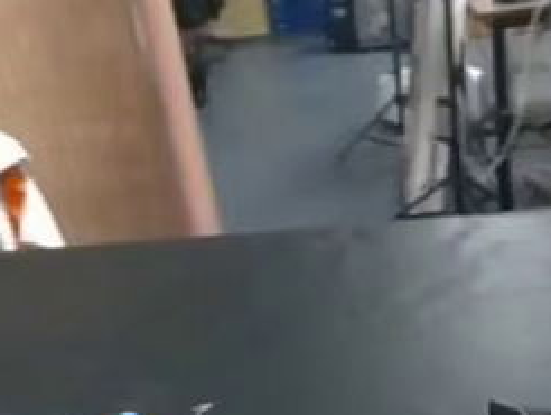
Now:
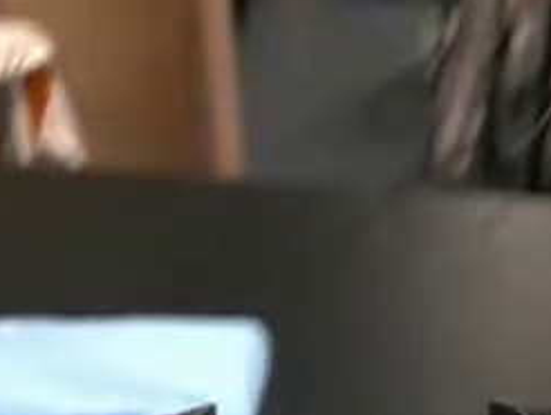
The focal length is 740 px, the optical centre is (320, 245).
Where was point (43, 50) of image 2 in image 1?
[14, 147]
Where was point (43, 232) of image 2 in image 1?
[34, 309]
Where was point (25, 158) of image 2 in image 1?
[9, 247]
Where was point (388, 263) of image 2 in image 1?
[363, 288]
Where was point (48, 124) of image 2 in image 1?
[27, 216]
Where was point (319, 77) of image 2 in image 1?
[286, 138]
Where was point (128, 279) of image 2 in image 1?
[120, 339]
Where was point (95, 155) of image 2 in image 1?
[73, 237]
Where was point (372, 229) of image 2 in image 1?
[345, 260]
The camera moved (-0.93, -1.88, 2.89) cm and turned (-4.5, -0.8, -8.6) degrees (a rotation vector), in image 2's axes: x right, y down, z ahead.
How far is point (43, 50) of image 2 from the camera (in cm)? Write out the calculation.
Same point in image 1: (14, 147)
Lens distortion: small
Corrected for the turn = (14, 147) rotated by (4.5, 0.8, 8.6) degrees = (44, 43)
Shift in y = 43 - 50 = -7 px, too small to triangulate
Depth by eye ≈ 125.5 cm
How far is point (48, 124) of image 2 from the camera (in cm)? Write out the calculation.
Same point in image 1: (27, 216)
Lens distortion: small
Corrected for the turn = (27, 216) rotated by (4.5, 0.8, 8.6) degrees = (48, 115)
Shift in y = 115 - 124 = -9 px, too small to triangulate
Depth by eye ≈ 132.0 cm
